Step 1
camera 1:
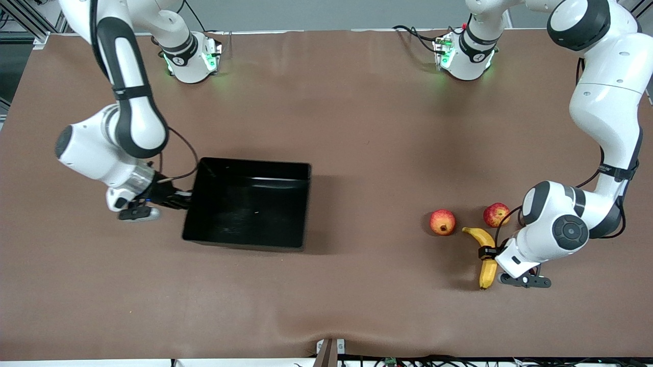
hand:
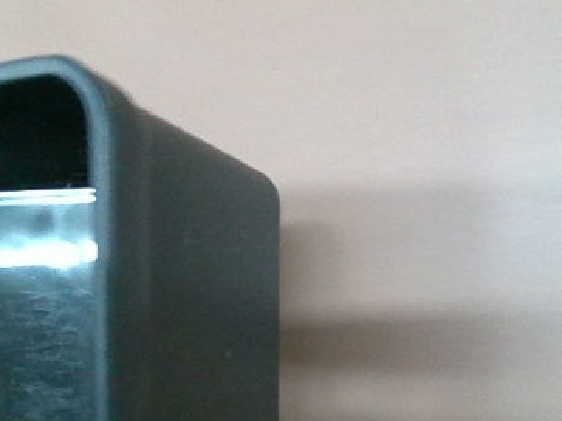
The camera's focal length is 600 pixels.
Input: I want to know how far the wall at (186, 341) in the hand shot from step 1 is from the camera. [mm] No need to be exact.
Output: About 136 millimetres
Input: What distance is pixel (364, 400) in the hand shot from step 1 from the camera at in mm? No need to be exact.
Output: About 286 millimetres
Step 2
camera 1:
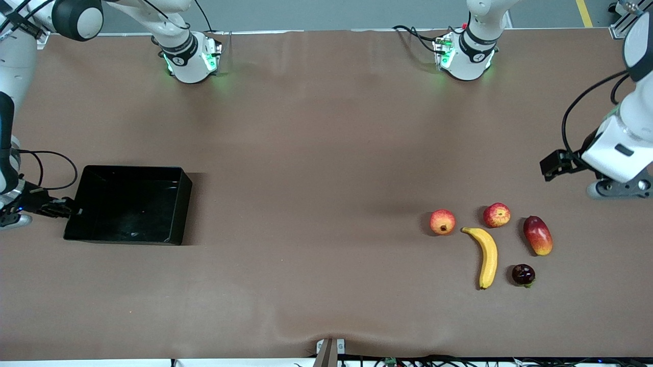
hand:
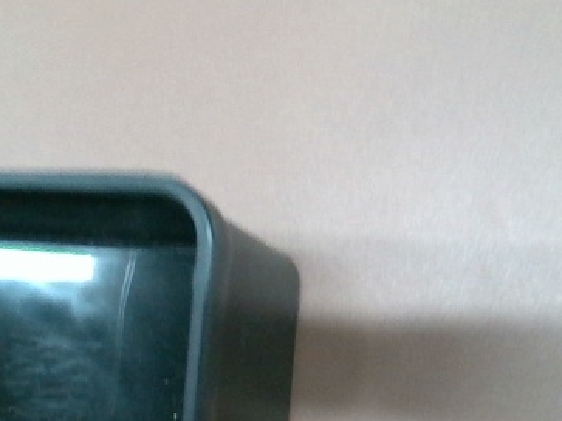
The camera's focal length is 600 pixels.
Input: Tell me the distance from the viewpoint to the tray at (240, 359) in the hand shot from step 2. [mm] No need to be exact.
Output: About 137 millimetres
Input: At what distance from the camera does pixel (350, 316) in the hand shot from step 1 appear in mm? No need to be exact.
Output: About 293 millimetres
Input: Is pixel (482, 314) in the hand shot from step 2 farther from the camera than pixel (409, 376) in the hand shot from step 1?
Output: No
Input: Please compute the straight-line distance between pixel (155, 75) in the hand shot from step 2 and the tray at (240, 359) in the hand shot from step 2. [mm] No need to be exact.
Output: About 150 millimetres
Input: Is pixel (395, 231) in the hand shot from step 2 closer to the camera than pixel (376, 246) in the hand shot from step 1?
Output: Yes
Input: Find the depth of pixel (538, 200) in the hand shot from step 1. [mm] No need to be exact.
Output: About 268 millimetres
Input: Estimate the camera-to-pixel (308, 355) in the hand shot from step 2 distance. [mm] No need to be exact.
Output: About 214 millimetres
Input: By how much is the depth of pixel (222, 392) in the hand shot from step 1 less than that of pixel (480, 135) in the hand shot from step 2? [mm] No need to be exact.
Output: 56 millimetres
